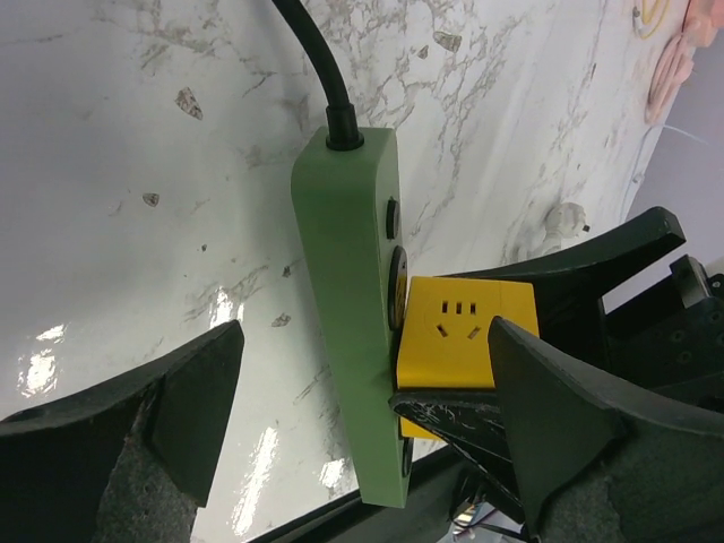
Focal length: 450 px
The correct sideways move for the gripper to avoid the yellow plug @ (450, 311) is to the left.
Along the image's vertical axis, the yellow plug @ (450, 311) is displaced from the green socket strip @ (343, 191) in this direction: down.
